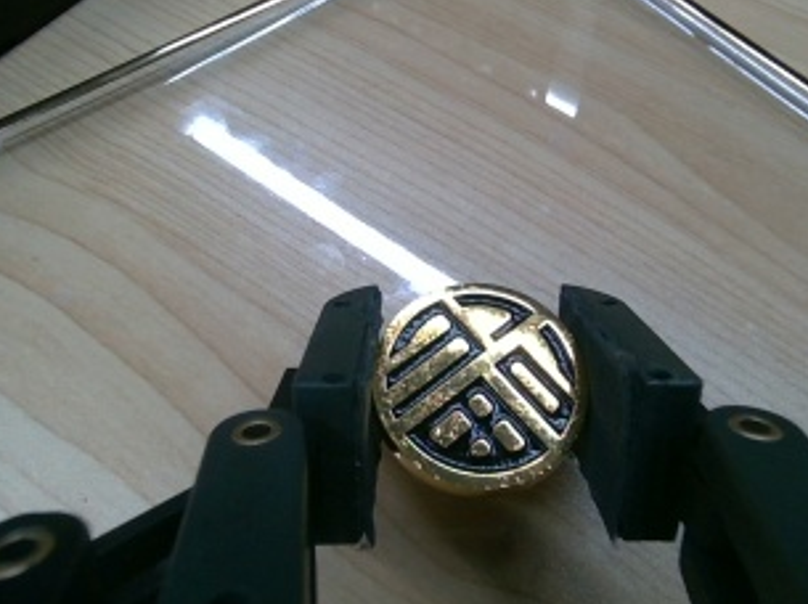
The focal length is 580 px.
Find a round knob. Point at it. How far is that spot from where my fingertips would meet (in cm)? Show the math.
Where the fingertips would meet: pixel (465, 324), depth ≈ 11.2 cm
Round knob: pixel (478, 385), depth ≈ 8.1 cm
Ahead = object depth - fingertip depth = 8.1 - 11.2 = -3.1 cm
Right of the fingertips ≈ -0.1 cm
Down from the fingertips ≈ 0.7 cm
Straight-line distance = √(ahead² + right² + down²) = √((-3.1)² + (-0.1)² + 0.7²) = 3.2 cm
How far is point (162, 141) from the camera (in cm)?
14.5
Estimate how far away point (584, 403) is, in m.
0.081
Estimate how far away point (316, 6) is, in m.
0.168
